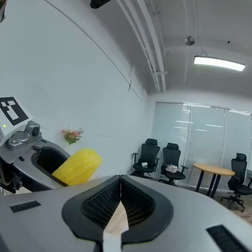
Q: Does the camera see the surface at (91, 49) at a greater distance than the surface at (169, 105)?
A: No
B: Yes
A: A
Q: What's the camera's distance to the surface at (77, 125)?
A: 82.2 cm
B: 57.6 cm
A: A
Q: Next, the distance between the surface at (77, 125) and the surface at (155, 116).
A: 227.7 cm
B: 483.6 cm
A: A
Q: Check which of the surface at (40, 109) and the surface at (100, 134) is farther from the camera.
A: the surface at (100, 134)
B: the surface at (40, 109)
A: A
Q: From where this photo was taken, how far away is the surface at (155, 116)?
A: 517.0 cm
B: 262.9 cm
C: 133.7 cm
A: B
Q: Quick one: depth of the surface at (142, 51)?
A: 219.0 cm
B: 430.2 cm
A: A
